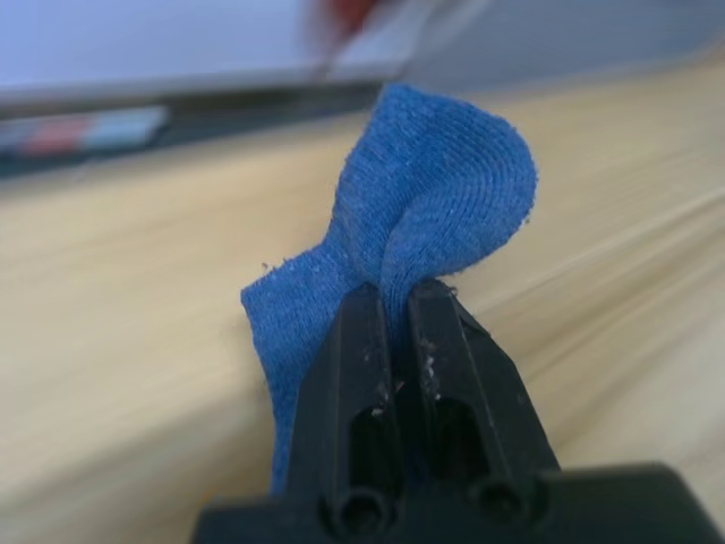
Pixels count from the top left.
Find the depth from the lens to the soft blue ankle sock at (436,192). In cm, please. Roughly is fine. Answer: Approx. 9 cm
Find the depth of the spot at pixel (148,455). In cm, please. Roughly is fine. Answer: Approx. 11 cm
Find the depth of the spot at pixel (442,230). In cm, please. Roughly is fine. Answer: Approx. 9 cm
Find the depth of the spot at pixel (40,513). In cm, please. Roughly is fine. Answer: Approx. 10 cm
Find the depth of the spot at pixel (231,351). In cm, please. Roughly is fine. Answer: Approx. 13 cm
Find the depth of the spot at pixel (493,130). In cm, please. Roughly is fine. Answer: Approx. 9 cm
